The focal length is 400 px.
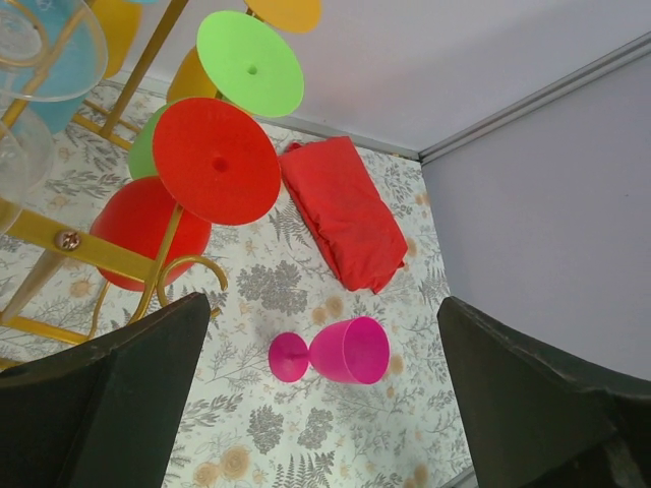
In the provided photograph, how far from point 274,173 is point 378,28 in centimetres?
45.3

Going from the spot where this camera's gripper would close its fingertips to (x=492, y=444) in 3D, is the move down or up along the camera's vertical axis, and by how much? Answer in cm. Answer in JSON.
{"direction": "down", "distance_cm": 3.0}

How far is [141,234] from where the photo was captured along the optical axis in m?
0.260

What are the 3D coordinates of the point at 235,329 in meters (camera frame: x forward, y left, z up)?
(0.563, 0.132, -0.115)

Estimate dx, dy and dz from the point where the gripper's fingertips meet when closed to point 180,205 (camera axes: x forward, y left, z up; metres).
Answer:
(0.051, 0.071, 0.041)

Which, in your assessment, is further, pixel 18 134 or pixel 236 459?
pixel 236 459

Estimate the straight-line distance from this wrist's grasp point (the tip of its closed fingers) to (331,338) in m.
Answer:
0.355

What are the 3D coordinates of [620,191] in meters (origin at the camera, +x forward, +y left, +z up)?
(0.750, -0.563, 0.111)

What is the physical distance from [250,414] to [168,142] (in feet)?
1.460

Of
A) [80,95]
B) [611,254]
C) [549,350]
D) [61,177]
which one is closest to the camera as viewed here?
[549,350]

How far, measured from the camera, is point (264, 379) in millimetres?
573

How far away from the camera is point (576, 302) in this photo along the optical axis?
80.5cm

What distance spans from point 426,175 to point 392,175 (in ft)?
0.632

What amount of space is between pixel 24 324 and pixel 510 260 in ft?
2.914

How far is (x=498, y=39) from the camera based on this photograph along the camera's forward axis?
646 mm

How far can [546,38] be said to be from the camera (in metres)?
0.666

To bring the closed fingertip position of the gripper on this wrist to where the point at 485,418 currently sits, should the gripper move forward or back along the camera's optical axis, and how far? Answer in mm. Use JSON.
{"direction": "back", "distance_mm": 46}

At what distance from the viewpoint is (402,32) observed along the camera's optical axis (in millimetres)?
588

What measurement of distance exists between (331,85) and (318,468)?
2.056 ft

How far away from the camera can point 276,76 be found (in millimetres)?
261

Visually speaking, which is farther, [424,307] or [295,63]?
[424,307]

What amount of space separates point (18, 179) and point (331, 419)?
0.573 m

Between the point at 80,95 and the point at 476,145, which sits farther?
the point at 476,145

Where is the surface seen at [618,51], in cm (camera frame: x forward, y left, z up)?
(73.4, -54.7, 37.2)

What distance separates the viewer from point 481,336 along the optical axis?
0.106 m

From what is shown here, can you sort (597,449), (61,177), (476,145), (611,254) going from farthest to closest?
(476,145)
(611,254)
(61,177)
(597,449)

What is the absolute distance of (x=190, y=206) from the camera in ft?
0.651
